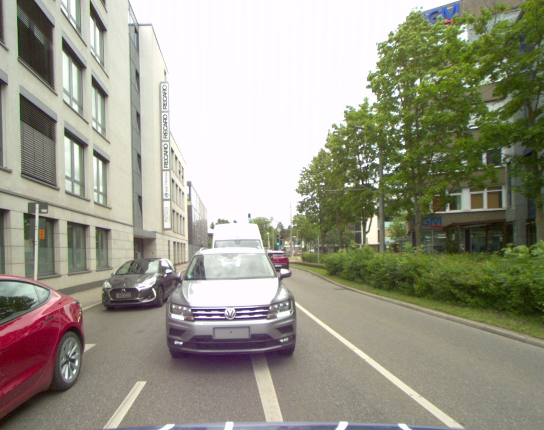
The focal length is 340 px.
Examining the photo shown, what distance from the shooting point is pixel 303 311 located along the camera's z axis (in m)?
9.35

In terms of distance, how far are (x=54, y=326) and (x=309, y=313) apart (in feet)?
21.8

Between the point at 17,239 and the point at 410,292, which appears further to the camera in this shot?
the point at 410,292

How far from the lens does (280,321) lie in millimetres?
4555

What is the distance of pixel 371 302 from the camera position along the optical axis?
455 inches

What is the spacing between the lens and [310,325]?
24.8 ft

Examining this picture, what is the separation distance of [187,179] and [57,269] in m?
38.7

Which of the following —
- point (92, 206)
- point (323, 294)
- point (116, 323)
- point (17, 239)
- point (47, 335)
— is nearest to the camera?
point (47, 335)

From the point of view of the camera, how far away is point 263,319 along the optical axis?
418 centimetres

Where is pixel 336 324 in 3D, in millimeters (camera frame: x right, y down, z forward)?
(1416, 2524, 7729)

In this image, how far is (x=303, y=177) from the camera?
45.0m

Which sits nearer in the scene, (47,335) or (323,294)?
(47,335)

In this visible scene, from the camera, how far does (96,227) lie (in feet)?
47.6

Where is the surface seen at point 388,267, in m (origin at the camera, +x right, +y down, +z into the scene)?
(3.85, 1.85, 11.89)

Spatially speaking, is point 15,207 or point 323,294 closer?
point 15,207

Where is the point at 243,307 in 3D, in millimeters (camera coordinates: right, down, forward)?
(-394, 1231, 4337)

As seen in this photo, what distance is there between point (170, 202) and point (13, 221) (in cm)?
2163

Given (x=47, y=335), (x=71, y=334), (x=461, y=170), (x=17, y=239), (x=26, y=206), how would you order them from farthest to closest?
(x=461, y=170)
(x=26, y=206)
(x=17, y=239)
(x=71, y=334)
(x=47, y=335)

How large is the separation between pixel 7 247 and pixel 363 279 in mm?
12632

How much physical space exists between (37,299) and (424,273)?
9.87 meters

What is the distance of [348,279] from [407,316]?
752 centimetres

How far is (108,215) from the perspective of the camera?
16135mm

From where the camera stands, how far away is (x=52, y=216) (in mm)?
10818
